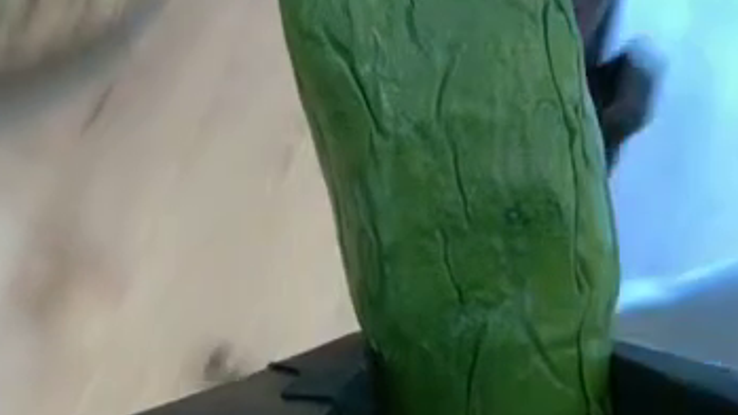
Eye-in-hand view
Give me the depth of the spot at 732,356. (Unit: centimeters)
73.8 centimeters
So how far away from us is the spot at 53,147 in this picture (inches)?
12.5 inches
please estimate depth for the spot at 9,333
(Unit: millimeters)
293 millimeters
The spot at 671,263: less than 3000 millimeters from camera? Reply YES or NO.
YES
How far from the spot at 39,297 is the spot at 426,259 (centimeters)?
25.6 centimeters
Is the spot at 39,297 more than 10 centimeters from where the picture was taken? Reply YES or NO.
YES
